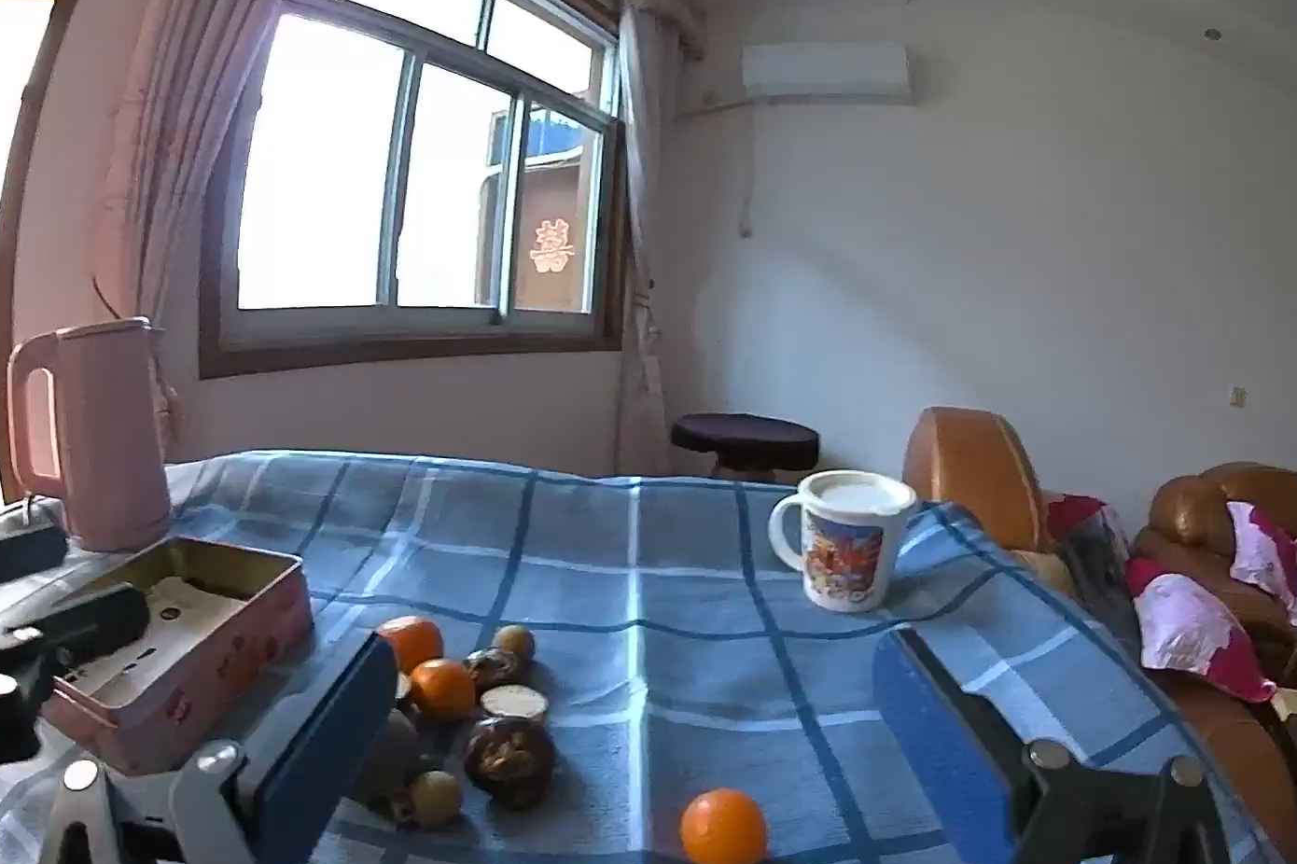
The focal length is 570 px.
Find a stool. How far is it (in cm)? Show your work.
Pixel: (753, 448)
Endpoints: (671, 440), (818, 453)
Size in pixels = √((818 - 671)² + (453 - 440)²) = 148 px
True size ≈ 58.5 cm
Distance from the camera = focal length · true size / size in pixels = 570 · 58.5 / 148 = 225.3 cm
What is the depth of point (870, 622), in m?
0.41
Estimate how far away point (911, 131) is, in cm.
198.6
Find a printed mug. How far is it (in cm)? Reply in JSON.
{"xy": [852, 510], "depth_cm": 40.4}
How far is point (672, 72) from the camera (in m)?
2.29
